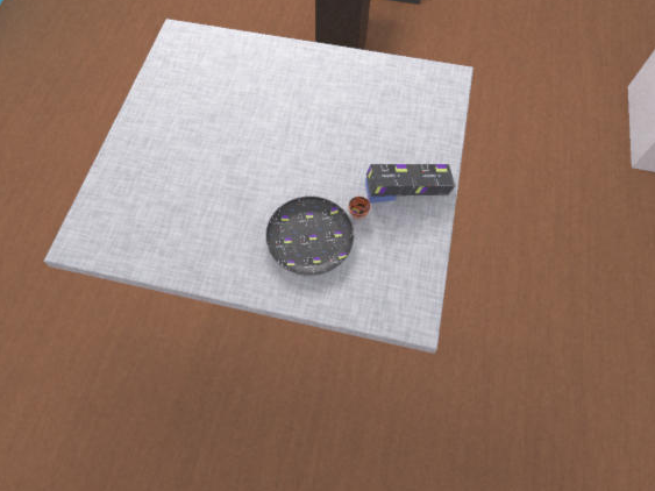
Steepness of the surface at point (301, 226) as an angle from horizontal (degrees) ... 0 degrees
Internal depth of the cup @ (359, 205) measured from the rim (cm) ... 3 cm
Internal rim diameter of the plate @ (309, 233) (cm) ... 18 cm
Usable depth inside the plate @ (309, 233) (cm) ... 2 cm
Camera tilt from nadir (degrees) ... 26 degrees
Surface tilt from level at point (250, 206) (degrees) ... 0 degrees
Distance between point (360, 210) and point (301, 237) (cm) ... 14 cm
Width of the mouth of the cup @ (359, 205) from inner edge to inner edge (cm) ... 4 cm
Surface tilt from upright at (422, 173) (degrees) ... 79 degrees
